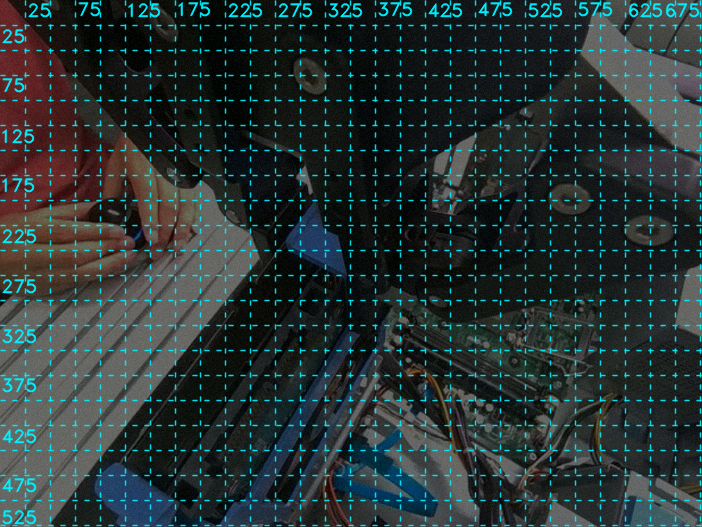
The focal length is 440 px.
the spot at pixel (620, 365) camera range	0.354 metres
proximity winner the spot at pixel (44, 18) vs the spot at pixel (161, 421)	The spot at pixel (44, 18)
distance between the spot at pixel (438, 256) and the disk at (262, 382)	0.058 metres
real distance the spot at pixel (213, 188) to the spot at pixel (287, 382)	0.057 metres
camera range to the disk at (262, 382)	0.118 metres
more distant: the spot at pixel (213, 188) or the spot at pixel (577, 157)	The spot at pixel (213, 188)
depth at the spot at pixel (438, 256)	0.107 metres
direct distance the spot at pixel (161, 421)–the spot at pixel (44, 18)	0.091 metres
